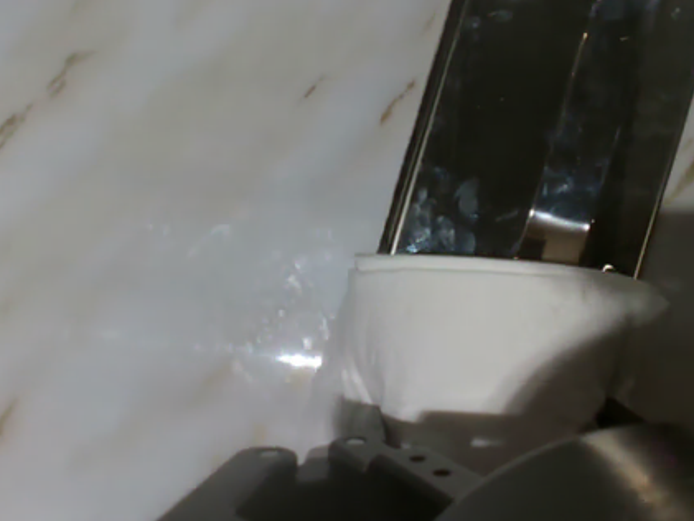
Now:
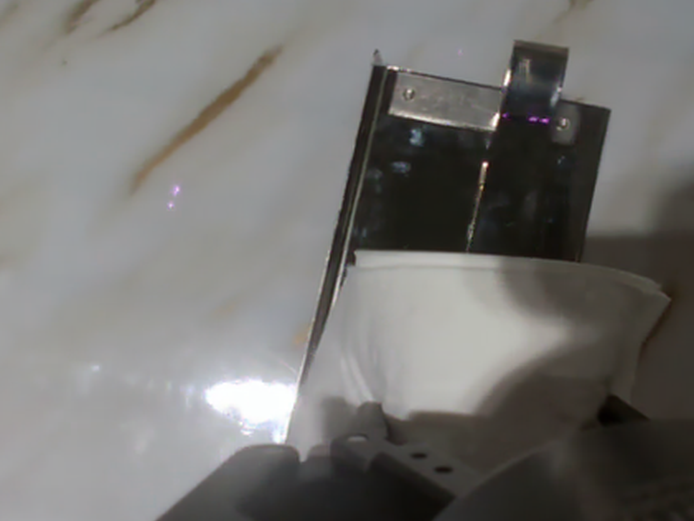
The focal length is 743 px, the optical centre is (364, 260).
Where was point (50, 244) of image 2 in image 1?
[139, 37]
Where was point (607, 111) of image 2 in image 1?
out of view
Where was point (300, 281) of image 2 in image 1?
[385, 58]
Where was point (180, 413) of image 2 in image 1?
[273, 193]
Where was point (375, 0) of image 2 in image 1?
out of view
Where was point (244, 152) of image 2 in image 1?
out of view
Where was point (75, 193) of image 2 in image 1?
out of view
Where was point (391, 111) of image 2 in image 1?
out of view
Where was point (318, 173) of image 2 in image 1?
out of view
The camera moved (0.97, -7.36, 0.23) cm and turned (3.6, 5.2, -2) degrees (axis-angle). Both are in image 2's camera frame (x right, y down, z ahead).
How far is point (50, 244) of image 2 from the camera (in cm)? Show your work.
In image 1: (139, 37)
Lens distortion: small
Without the rotation = (139, 37) rotated by (-3.6, -5.2, 2) degrees = (75, 72)
Disparity in y = 72 − 244 = -172 px
Pixels from centre = 72 − 260 = -188 px
Depth = (focal length × move down − pixels from centre × move ahead) ÷ disparity = (743 × (-7.36) − (-188) × 0.23) ÷ (-172) = (-5468.48 − (-43.24)) ÷ (-172) = -5425.24 ÷ (-172) = 31.5 cm
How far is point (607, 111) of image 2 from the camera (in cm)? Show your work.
In image 1: out of view, so can't triangulate
Estimated depth ≈ 31.8 cm
